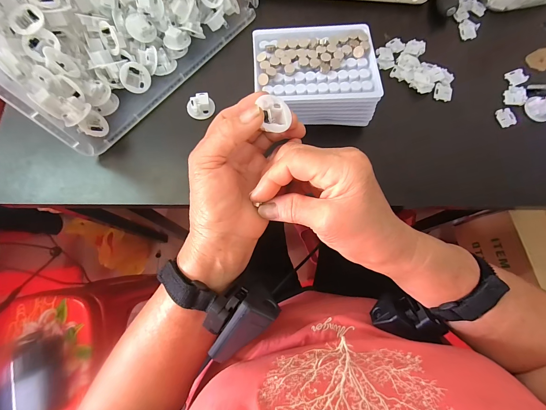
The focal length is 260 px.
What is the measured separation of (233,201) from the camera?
8.26 inches

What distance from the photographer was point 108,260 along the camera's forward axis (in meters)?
0.780

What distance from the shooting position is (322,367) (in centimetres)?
20.6

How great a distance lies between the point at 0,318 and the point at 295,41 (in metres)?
0.719

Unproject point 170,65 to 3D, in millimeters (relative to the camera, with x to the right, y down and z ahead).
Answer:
(-130, -177, 326)

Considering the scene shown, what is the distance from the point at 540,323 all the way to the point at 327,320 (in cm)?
17.6

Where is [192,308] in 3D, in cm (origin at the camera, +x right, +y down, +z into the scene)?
(-6.9, 8.8, 21.9)

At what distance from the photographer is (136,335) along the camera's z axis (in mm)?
238

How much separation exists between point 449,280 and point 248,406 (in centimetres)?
17.7

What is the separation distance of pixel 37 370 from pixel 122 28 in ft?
1.888

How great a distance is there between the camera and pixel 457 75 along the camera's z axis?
32.9 cm

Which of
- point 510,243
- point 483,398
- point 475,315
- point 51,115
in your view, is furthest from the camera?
point 510,243

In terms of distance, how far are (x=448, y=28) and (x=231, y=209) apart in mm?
405

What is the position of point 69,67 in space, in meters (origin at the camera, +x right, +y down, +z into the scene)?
(-0.215, -0.145, 0.273)

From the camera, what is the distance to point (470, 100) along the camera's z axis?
1.038 feet

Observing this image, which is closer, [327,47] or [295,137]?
[295,137]

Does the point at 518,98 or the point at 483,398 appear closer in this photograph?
the point at 483,398

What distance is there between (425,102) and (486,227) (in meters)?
0.330

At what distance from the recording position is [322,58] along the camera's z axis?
27.5 centimetres

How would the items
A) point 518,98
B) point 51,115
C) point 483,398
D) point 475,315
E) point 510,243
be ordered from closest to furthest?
1. point 483,398
2. point 475,315
3. point 51,115
4. point 518,98
5. point 510,243

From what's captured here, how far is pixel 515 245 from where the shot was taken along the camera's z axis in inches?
17.59

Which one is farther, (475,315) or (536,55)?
(536,55)

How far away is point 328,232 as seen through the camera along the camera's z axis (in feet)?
0.606
